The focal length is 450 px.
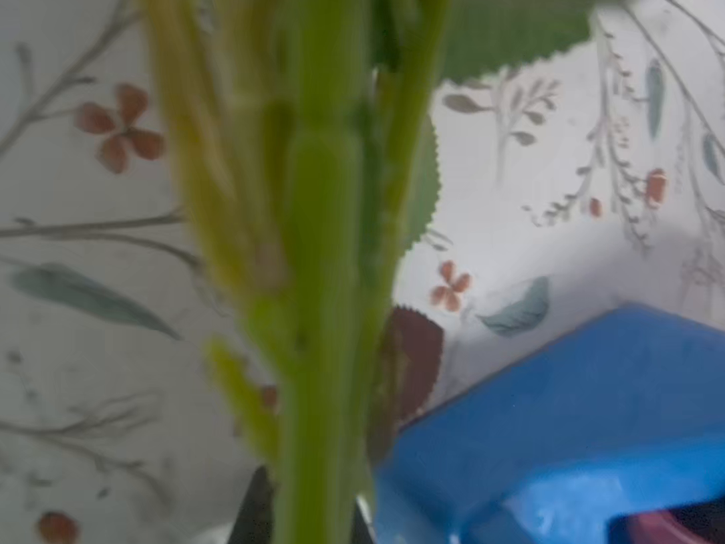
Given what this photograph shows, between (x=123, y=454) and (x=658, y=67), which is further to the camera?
(x=658, y=67)

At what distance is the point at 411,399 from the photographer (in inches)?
4.55

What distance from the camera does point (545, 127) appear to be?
0.407 ft

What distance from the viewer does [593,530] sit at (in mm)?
105

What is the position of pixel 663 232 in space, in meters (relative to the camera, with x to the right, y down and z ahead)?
(0.097, -0.013, 0.160)

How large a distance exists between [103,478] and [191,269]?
0.039 m

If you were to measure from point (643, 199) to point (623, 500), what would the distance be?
3.35 inches

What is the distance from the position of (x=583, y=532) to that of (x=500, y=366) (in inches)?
1.48

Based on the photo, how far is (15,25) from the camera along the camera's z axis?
2.44 inches

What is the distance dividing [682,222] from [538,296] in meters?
0.070

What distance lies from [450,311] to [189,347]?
64 millimetres

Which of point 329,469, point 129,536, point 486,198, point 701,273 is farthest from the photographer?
point 701,273

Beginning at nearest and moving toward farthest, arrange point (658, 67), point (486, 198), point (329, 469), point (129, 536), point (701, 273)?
point (329, 469)
point (129, 536)
point (486, 198)
point (658, 67)
point (701, 273)

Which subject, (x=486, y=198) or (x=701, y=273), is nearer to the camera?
(x=486, y=198)

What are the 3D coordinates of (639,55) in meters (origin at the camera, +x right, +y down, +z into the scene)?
(0.081, -0.061, 0.139)

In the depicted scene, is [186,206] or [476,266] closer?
[186,206]

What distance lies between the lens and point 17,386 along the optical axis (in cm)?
7.1

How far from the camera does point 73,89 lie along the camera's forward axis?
67mm

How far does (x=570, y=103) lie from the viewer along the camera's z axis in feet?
0.418

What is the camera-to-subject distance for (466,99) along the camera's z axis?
109mm

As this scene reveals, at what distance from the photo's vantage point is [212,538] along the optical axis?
0.093 m

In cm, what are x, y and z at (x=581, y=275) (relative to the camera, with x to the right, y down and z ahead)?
(6.3, 0.0, 14.1)
